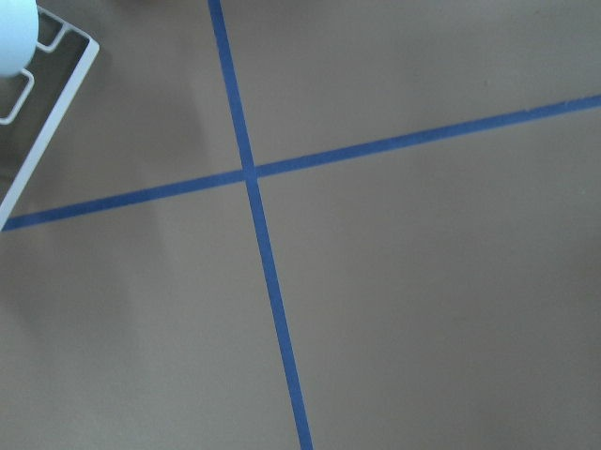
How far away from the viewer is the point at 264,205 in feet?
1.19

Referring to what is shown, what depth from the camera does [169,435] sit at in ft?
1.21

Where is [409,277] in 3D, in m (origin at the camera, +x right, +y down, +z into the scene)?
(0.091, 0.041, 0.364)

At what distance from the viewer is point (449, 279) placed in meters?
0.36

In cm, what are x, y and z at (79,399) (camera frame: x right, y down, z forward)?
(-18.6, 14.5, 36.5)

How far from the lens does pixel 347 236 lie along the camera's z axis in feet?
1.19

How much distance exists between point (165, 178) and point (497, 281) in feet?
0.95

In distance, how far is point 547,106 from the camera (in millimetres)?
363

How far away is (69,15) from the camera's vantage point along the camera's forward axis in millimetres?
355

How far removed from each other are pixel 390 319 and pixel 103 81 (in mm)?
307

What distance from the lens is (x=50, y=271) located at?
1.179 feet

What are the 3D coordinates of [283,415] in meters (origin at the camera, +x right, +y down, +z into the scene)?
(-0.015, 0.159, 0.369)

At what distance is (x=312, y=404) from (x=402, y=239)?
0.16 metres

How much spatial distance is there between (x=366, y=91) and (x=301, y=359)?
9.02 inches

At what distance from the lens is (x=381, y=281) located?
36.4cm

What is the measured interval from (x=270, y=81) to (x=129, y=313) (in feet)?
0.74

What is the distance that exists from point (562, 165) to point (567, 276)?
0.09 metres

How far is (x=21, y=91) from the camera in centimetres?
35.5
